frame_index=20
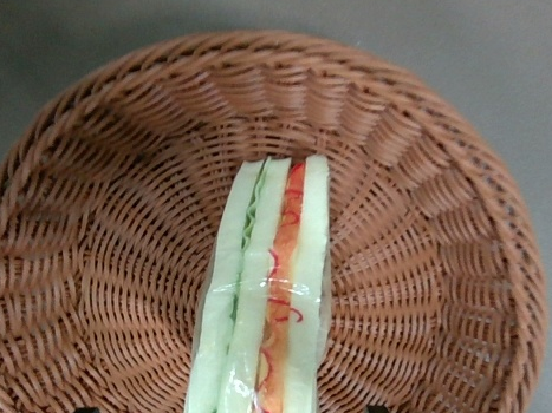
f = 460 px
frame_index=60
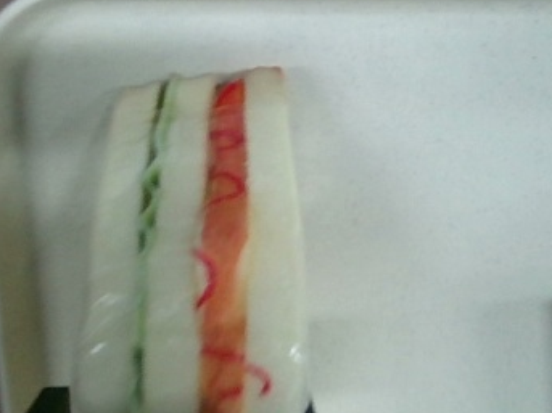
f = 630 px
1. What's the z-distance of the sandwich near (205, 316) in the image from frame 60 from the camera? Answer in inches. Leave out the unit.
5.2
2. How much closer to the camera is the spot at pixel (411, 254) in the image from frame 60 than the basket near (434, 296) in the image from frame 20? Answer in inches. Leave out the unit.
2.3
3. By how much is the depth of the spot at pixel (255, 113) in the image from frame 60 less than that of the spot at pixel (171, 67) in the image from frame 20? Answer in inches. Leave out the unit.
2.6
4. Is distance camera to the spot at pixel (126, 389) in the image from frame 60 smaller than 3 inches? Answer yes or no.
no
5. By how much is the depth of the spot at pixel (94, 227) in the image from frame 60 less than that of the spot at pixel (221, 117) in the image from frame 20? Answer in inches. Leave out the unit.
4.4
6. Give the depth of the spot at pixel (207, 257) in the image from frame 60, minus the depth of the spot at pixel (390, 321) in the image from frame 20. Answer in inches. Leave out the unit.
-5.2
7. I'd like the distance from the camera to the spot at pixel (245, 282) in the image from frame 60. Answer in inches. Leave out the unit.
5.3
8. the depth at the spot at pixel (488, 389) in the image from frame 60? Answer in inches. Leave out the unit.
8.9
